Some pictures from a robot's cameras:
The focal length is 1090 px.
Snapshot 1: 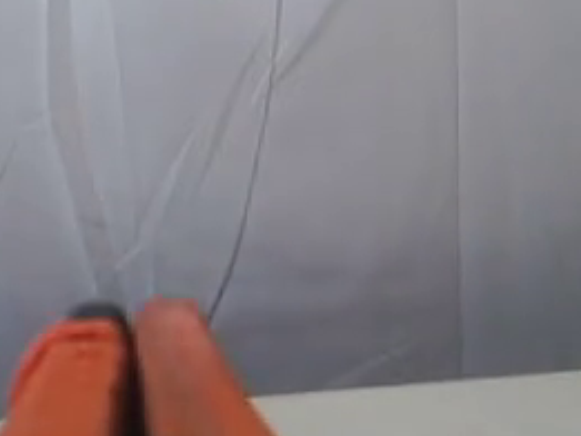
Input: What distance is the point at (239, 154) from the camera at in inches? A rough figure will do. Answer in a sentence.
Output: The point at (239, 154) appears at a camera distance of 33 inches.
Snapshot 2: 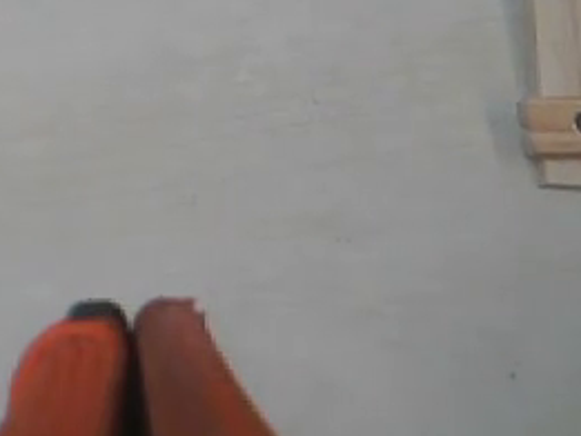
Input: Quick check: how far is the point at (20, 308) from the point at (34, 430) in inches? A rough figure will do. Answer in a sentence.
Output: The vector from the point at (20, 308) to the point at (34, 430) has a length of 9 inches.
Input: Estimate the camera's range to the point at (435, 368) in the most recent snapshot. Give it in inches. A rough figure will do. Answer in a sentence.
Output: The range from the camera to the point at (435, 368) in the most recent snapshot is 13 inches.
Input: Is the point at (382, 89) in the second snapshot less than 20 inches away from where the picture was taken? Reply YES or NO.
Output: YES
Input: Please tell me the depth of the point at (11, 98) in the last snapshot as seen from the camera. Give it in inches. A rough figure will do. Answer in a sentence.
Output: The point at (11, 98) in the last snapshot has a depth from the camera of 13 inches.
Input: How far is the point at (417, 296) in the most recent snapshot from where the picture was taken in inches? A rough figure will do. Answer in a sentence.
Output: The distance from the camera to the point at (417, 296) in the most recent snapshot comes out to 13 inches.
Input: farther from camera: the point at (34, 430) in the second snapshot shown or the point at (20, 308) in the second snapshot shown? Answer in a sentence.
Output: As for the point at (34, 430) in the second snapshot shown and the point at (20, 308) in the second snapshot shown, the farther away is the point at (20, 308) in the second snapshot shown.
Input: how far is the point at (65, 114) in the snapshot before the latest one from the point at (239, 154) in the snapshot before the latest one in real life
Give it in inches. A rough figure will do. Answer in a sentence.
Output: A straight line from the point at (239, 154) in the snapshot before the latest one to the point at (65, 114) in the snapshot before the latest one would be 5 inches long.
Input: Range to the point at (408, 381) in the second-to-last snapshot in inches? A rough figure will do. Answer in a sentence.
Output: Relative to the camera, the point at (408, 381) in the second-to-last snapshot sits at a depth of 36 inches.
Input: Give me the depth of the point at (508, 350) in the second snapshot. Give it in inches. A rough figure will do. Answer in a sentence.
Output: The z-distance from the camera to the point at (508, 350) in the second snapshot is 13 inches.
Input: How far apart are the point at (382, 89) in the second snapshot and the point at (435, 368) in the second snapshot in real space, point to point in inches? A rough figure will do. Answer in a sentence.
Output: A string stretched from the point at (382, 89) in the second snapshot to the point at (435, 368) in the second snapshot would measure 3 inches.
